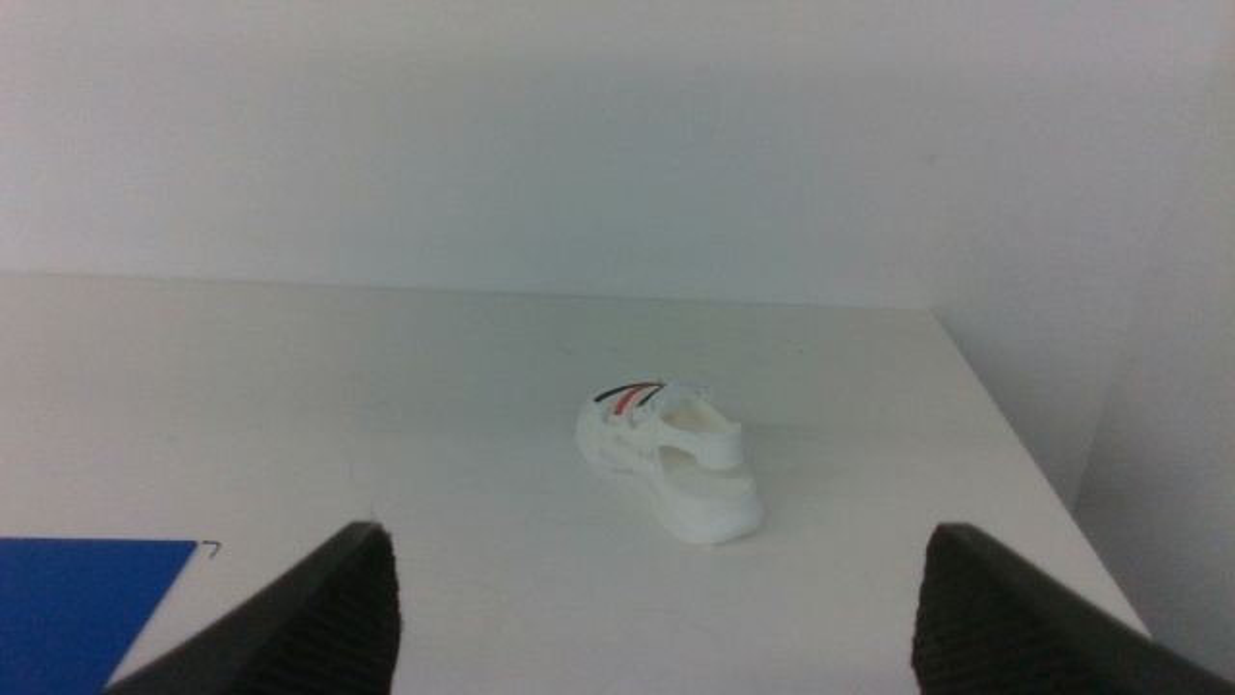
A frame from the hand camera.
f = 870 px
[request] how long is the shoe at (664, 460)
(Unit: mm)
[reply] 102 millimetres
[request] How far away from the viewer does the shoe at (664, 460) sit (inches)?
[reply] 16.2 inches
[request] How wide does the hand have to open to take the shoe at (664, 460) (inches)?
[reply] 2.2 inches
